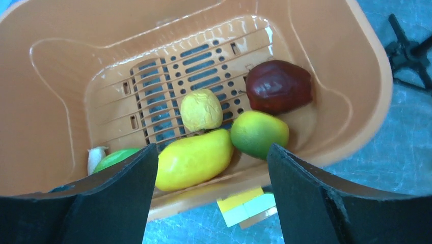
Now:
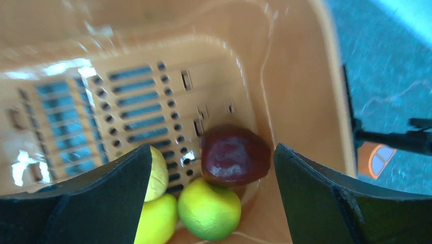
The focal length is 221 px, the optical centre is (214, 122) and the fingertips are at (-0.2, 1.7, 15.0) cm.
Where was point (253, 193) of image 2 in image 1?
[311, 132]
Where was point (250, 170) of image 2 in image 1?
[291, 86]
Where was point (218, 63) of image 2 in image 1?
[259, 32]
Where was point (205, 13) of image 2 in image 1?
out of view
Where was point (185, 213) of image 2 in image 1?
[235, 131]
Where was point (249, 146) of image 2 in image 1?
[287, 69]
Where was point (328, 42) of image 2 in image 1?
out of view
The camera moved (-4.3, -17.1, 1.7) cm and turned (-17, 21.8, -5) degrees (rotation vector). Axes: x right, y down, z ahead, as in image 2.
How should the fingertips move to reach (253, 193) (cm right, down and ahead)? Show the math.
In image 1: (311, 132)
Lens distortion: small
Corrected for the turn = (311, 132) rotated by (17, -21.8, 5) degrees = (224, 71)
Disparity in y = 71 − 193 = -122 px
Pixels from centre = 71 − 122 = -51 px
Depth = (focal length × move down − pixels from centre × move ahead) / disparity = (221 × (-17.1) − (-51) × 1.7) / (-122) = (-3779.1 − (-86.7)) / (-122) = -3692.4 / (-122) = 30.3 cm
Right of the camera = (x − centre x) × depth / focal length = (253 − 214) × 30.3 / 221 = 5.3 cm
Down from the camera = (y − centre y) × depth / focal length = (193 − 122) × 30.3 / 221 = 9.7 cm
Offset = (right, down, depth) − fingertips = (5.3, 9.7, 30.3) − (-0.2, 1.7, 15.0) = (5.5, 8.0, 15.3) cm
If I closed now, would that point be between the fingertips? no
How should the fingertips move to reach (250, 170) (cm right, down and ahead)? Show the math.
In image 1: (291, 86)
Lens distortion: small
Corrected for the turn = (291, 86) rotated by (17, -21.8, 5) degrees = (212, 21)
Disparity in y = 21 − 170 = -149 px
Pixels from centre = 21 − 122 = -101 px
Depth = (focal length × move down − pixels from centre × move ahead) / disparity = (221 × (-17.1) − (-101) × 1.7) / (-149) = (-3779.1 − (-171.7)) / (-149) = -3607.4 / (-149) = 24.2 cm
Right of the camera = (x − centre x) × depth / focal length = (250 − 214) × 24.2 / 221 = 3.9 cm
Down from the camera = (y − centre y) × depth / focal length = (170 − 122) × 24.2 / 221 = 5.3 cm
Offset = (right, down, depth) − fingertips = (3.9, 5.3, 24.2) − (-0.2, 1.7, 15.0) = (4.1, 3.6, 9.2) cm
If I closed now, would that point be between the fingertips? no
